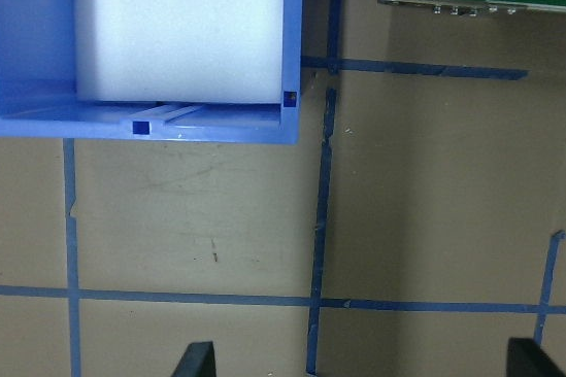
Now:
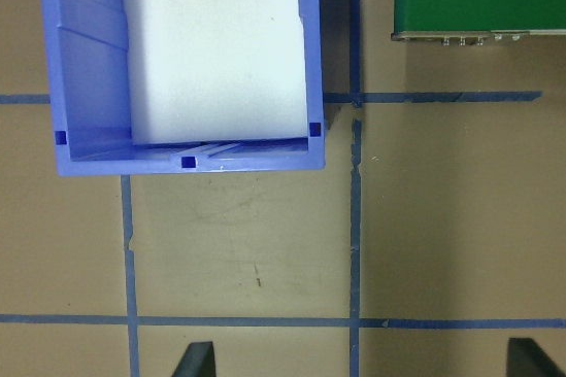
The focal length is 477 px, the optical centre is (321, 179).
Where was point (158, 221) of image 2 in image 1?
[105, 187]
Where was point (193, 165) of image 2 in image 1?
[146, 131]
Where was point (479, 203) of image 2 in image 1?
[454, 185]
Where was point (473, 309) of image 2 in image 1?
[438, 292]
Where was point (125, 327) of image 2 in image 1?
[64, 300]
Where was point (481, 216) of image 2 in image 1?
[454, 199]
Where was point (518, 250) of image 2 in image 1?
[487, 235]
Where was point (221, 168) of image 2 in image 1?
[179, 137]
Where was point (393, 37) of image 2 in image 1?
out of view
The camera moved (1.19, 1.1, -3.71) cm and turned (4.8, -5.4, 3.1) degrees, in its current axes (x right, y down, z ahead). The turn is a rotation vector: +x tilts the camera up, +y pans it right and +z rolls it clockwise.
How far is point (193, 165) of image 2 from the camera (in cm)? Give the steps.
Same point in image 1: (146, 131)
Lens distortion: small
Without the rotation = (146, 131) rotated by (-4.8, 5.4, -3.1) degrees = (195, 180)
Shift in y = 180 − 165 = 15 px
Pixels from centre = 180 − 179 = 1 px
Depth = (focal length × move down − pixels from centre × move ahead) / shift = (477 × 1.1 − 1 × (-3.71)) / 15 = (524.7 − (-3.71)) / 15 = 528.41 / 15 = 35.2 cm
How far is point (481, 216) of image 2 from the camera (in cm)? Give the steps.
Same point in image 1: (454, 199)
Lens distortion: small
Without the rotation = (454, 199) rotated by (-4.8, 5.4, -3.1) degrees = (507, 232)
Shift in x = 507 − 481 = 26 px
Pixels from centre = 507 − 321 = 186 px
Depth = (focal length × move right − pixels from centre × move ahead) / shift = (477 × 1.19 − 186 × (-3.71)) / 26 = (567.63 − (-690.06)) / 26 = 1257.69 / 26 = 48.4 cm
